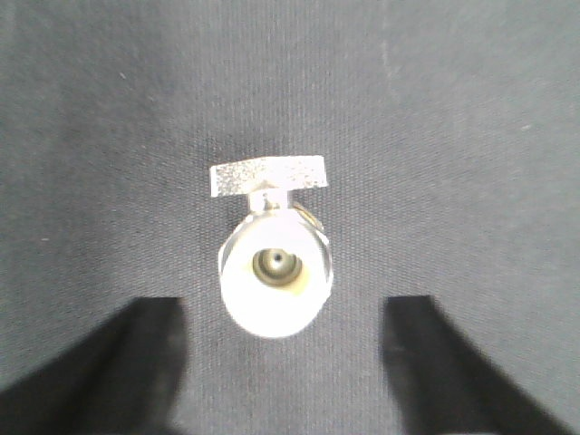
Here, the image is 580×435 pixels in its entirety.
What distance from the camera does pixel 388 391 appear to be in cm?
22.0

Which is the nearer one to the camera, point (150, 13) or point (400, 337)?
point (400, 337)

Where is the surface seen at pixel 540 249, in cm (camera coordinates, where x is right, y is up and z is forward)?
(13.5, -2.7, 23.5)

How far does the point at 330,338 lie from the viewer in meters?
0.24

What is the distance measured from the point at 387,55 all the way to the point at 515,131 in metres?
0.08

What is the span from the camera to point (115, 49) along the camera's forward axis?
23.8 cm

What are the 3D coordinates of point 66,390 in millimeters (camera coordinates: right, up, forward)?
(-34, -31, 72)

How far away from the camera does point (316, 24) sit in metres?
0.23

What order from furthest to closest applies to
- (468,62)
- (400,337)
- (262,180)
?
(468,62)
(262,180)
(400,337)

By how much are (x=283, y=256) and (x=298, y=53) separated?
11.8 cm

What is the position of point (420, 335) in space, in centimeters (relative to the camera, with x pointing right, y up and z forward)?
(2.8, -2.8, 9.1)

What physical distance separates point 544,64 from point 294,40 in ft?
0.42

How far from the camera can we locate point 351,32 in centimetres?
23.2

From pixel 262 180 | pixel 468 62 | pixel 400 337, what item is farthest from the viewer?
pixel 468 62

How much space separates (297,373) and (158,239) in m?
0.10

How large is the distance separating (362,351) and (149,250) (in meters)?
0.13

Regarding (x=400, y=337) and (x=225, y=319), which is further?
(x=225, y=319)

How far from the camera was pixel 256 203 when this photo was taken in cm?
17.8

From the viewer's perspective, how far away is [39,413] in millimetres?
66

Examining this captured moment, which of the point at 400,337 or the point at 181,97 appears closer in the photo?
the point at 400,337

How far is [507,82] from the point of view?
0.23 metres

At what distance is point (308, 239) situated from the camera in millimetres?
157

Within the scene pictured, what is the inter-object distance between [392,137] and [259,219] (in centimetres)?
11.0
